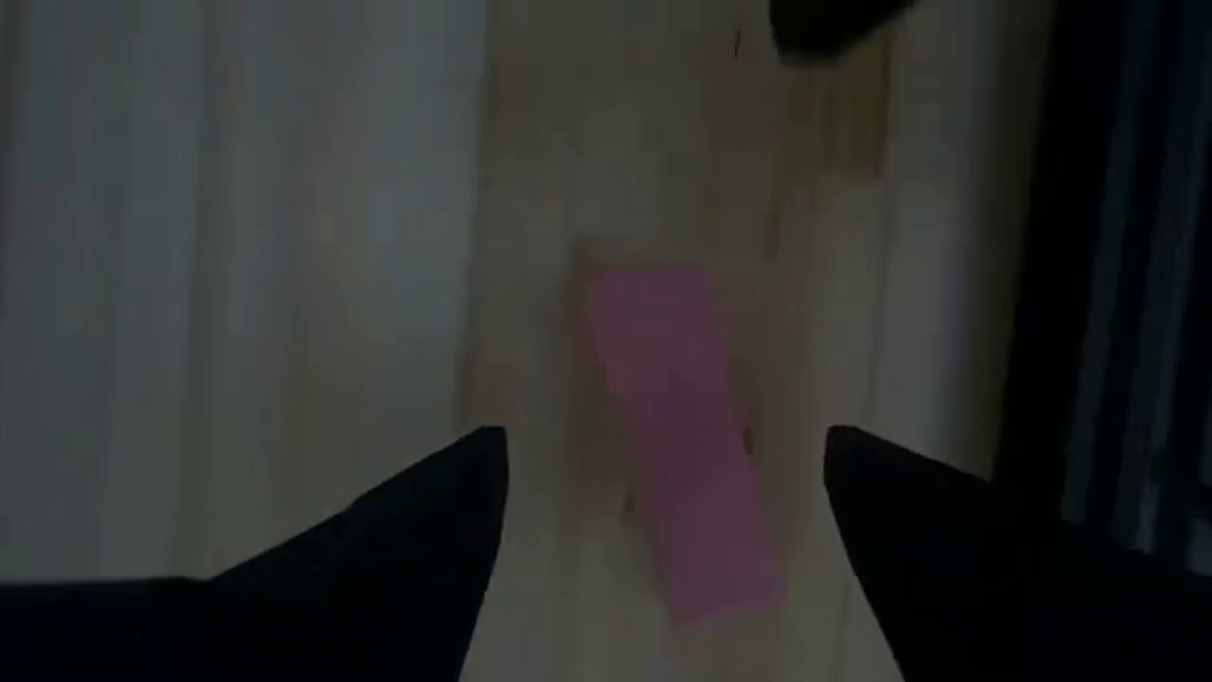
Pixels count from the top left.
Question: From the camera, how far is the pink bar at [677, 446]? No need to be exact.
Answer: 13 centimeters.

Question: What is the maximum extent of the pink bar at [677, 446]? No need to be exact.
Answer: 8 centimeters.

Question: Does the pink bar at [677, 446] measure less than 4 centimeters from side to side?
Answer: Yep.

